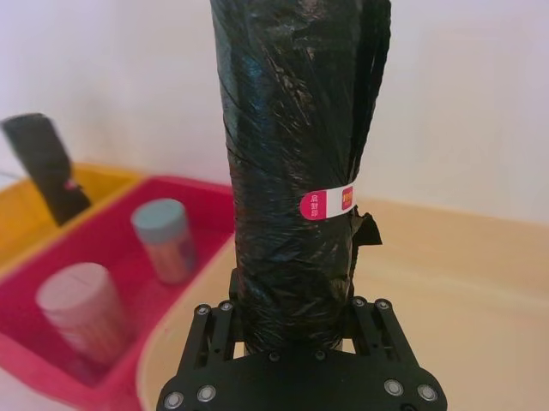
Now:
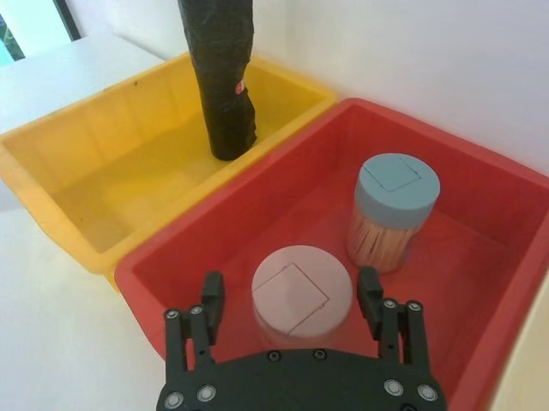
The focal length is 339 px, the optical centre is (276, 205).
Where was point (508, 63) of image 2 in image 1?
hidden
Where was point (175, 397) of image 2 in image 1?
on the gripper
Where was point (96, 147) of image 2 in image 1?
out of view
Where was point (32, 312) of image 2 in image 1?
out of view
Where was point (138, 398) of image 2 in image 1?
out of view
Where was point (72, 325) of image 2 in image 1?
out of view
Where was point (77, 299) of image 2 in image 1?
out of view
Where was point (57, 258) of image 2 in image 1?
out of view
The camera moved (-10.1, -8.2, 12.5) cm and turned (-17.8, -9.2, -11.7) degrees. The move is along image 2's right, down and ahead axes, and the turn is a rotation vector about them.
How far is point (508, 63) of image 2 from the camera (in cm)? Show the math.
In image 1: hidden, so can't triangulate
Depth: about 23.4 cm
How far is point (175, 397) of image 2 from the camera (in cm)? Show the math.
In image 1: it moves with the camera, so can't triangulate
Depth: about 10.2 cm
